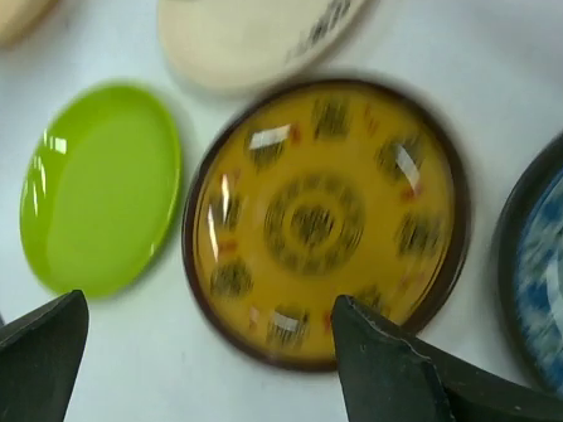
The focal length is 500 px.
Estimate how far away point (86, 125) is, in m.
0.36
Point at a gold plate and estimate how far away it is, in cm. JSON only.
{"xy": [331, 193], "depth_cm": 25.3}
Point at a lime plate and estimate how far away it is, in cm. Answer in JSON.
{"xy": [105, 169], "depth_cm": 34.7}
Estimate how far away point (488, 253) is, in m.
0.21
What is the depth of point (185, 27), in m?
0.32
